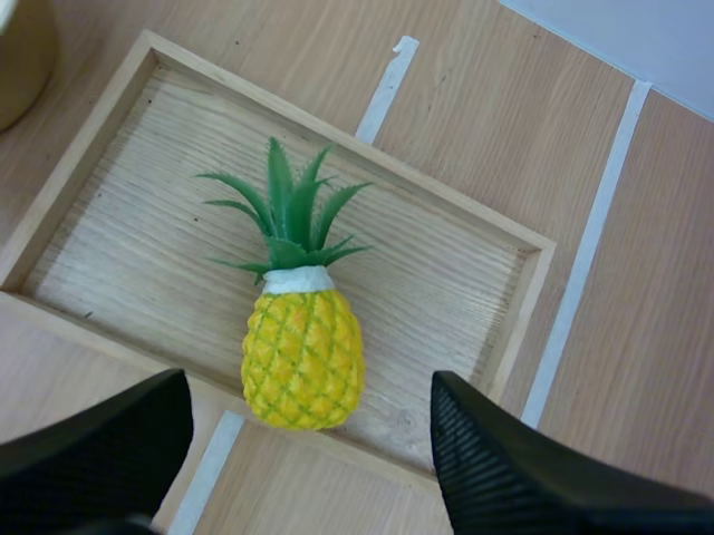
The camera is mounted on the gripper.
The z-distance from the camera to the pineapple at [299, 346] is 18.5 cm.
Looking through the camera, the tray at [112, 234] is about 23.0 cm away.
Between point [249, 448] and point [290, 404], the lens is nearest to point [290, 404].
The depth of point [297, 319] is 18.8 cm.
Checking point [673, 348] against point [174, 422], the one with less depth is point [174, 422].
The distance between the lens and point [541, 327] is 27.8 cm.
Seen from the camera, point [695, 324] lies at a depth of 29.8 cm.
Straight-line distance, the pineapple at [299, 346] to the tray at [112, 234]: 12.7 cm.
